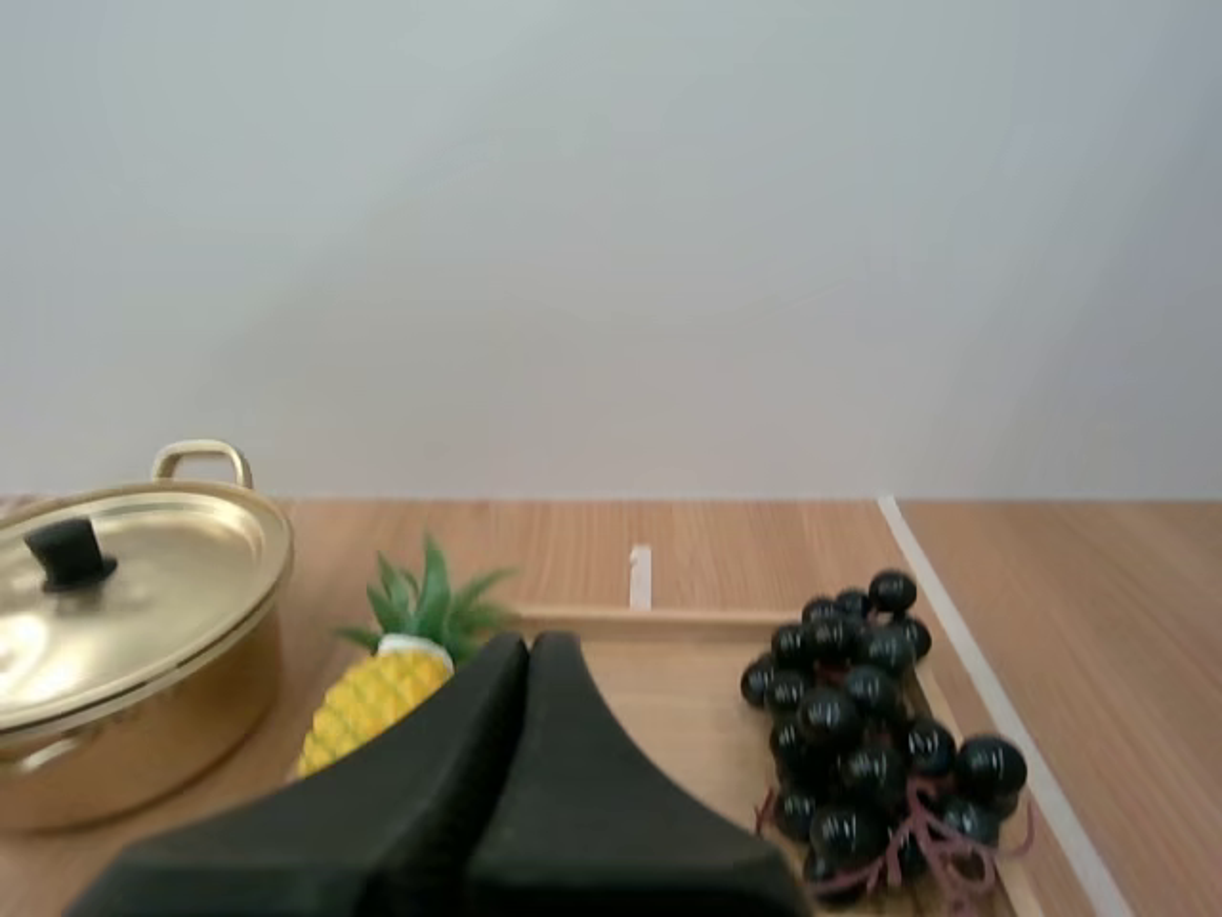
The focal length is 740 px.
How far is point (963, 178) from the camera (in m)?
0.402
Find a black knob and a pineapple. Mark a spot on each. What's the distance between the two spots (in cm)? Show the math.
Black knob: at (65, 549), depth ~ 29.4 cm
Pineapple: at (430, 625), depth ~ 30.5 cm
Offset in the image plane ~ 14.8 cm
Depth offset = 30.5 - 29.4 = 1.1 cm
Distance = sqrt(offset in the image plane**2 + depth offset**2) = sqrt(14.8**2 + 1.1**2) = 14.8 cm
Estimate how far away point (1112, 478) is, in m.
0.480
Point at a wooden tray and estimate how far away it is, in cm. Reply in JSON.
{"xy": [669, 667], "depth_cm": 34.6}
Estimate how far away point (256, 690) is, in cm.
32.0
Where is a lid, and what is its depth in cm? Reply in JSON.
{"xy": [125, 581], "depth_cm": 30.5}
